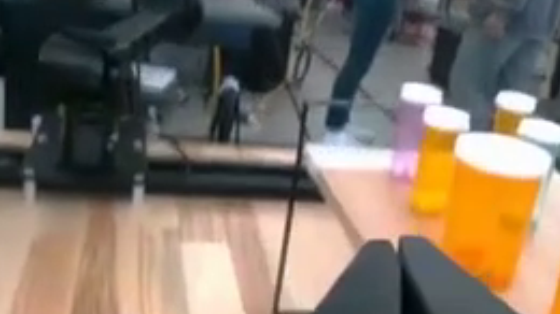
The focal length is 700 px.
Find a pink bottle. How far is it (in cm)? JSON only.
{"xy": [423, 95], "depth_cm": 45.7}
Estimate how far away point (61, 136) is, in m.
0.72
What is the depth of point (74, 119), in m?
0.71
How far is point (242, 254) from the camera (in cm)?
65.2
